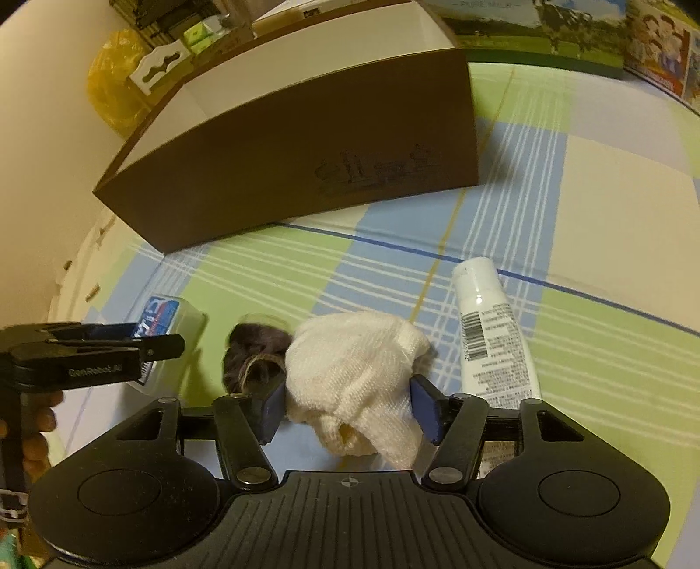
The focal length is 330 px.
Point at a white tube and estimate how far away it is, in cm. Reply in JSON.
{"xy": [492, 342], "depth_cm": 16.2}
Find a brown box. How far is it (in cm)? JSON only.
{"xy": [306, 149], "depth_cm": 21.3}
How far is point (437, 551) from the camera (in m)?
0.038
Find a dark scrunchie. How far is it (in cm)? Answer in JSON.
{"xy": [252, 355], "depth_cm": 16.6}
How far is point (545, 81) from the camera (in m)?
0.274
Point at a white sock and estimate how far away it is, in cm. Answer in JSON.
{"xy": [355, 372], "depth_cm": 12.5}
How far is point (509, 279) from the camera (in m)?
0.193
